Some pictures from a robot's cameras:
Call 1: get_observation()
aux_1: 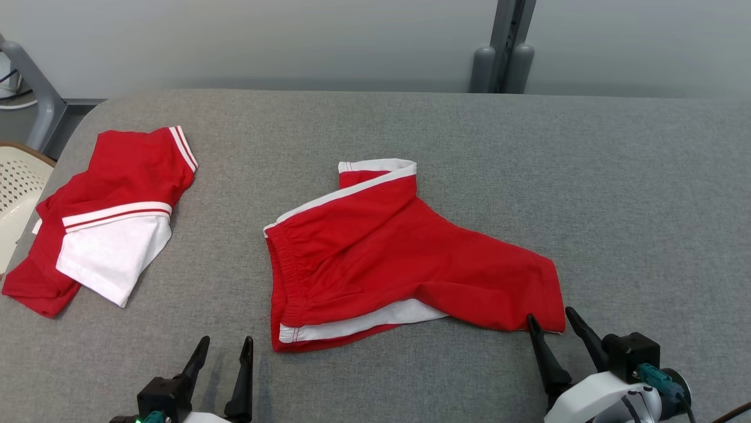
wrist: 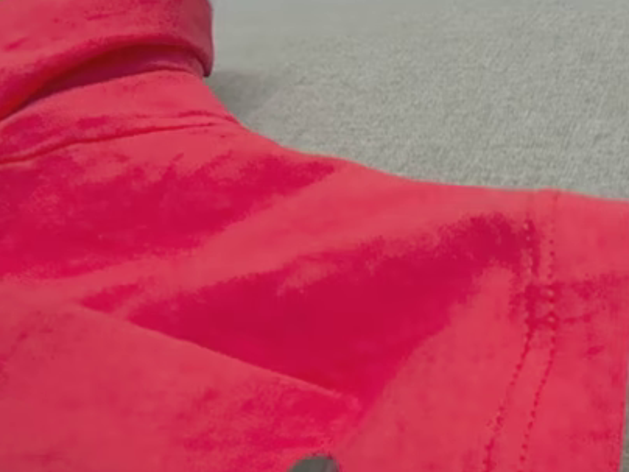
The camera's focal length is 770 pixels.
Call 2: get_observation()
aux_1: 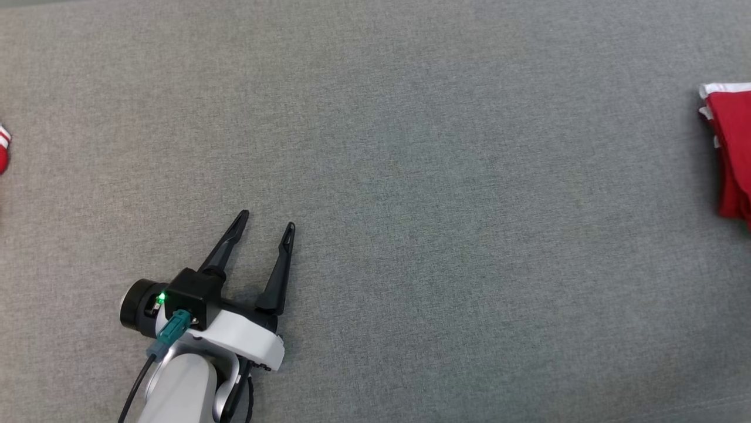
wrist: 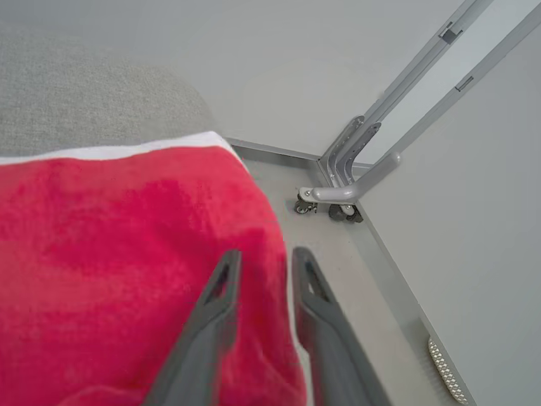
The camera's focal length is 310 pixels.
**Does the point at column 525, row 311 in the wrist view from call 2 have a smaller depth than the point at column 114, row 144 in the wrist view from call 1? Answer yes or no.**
no

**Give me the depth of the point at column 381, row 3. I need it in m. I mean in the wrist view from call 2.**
0.581

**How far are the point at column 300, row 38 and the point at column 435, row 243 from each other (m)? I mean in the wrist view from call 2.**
0.470

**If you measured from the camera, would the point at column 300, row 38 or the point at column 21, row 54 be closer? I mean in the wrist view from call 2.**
point at column 21, row 54

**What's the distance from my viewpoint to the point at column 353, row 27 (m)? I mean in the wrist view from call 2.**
0.598

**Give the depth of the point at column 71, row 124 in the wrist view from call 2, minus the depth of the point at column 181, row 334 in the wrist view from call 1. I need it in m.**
0.028

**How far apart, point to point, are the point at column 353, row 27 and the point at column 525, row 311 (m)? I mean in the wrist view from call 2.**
0.578

